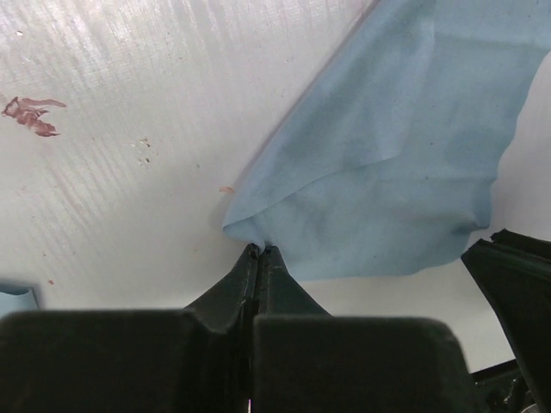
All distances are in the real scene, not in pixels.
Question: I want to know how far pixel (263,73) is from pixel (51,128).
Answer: About 7.4 cm, straight-line.

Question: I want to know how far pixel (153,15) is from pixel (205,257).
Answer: About 9.3 cm, straight-line.

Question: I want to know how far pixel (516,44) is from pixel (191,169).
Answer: About 13.3 cm, straight-line.

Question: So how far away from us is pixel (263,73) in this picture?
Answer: About 11.7 cm from the camera.

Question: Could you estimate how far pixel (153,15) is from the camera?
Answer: Estimated at 10.3 cm.

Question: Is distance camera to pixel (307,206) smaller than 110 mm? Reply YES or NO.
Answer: NO

